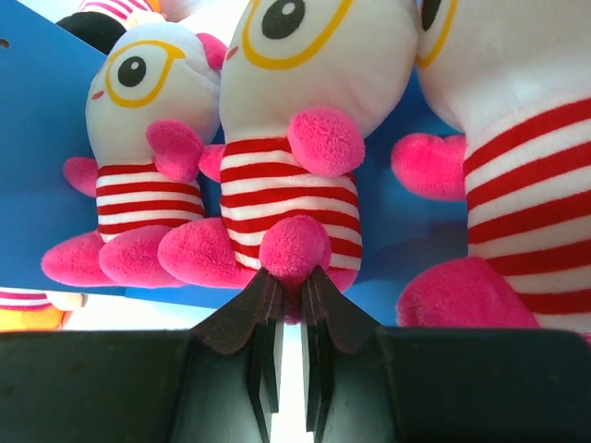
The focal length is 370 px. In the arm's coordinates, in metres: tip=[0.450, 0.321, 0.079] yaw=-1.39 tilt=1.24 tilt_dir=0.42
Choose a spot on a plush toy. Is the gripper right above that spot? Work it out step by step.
Plush toy: pixel (152, 114)
Where the gripper would land: (286, 265)
Gap right in the image ≈ -0.092 m
Gap up in the image ≈ 0.100 m
Image right, in the arm's axes = (cos(yaw), sin(yaw)) = (cos(-1.39), sin(-1.39)) = (0.180, -0.984)
Image up, in the arm's axes = (-sin(yaw), cos(yaw)) = (0.984, 0.180)
Move = gap right × image right + gap up × image up = -0.092 × (0.180, -0.984) + 0.100 × (0.984, 0.180) = (0.082, 0.109) m
Target = tip + move = (0.450, 0.321) + (0.082, 0.109) = (0.532, 0.430) m
Distance to move = √(0.082² + 0.109²) = 0.136 m
Lined up (within 0.02 m)? 0.136 ≥ 0.02, so no
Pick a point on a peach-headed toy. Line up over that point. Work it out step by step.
Peach-headed toy: pixel (317, 71)
Where the gripper would land: (286, 265)
Gap right in the image ≈ 0.026 m
Gap up in the image ≈ 0.074 m
Image right, in the arm's axes = (cos(yaw), sin(yaw)) = (cos(-1.39), sin(-1.39)) = (0.180, -0.984)
Image up, in the arm's axes = (-sin(yaw), cos(yaw)) = (0.984, 0.180)
Move = gap right × image right + gap up × image up = 0.026 × (0.180, -0.984) + 0.074 × (0.984, 0.180) = (0.077, -0.012) m
Target = tip + move = (0.450, 0.321) + (0.077, -0.012) = (0.527, 0.309) m
Distance to move = √(0.077² + (-0.012)²) = 0.078 m
Already lined up (within 0.02 m)? 0.078 ≥ 0.02, so no
